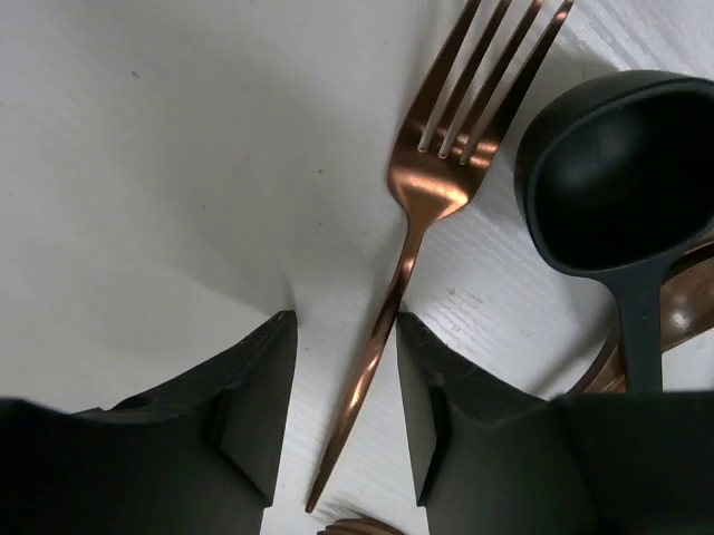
**Must the jaws be moved left so they line up with the black spoon @ (x=616, y=177)? Return a boolean.**
false

**For the fork @ (x=437, y=169), what's the left/right correction for the gripper, in cm? Just the number. Use signs: + is right.**
2.7

**tcp to the fork @ (x=437, y=169) along the approach axis, how far
I need it in cm. Just the number.**
1.7

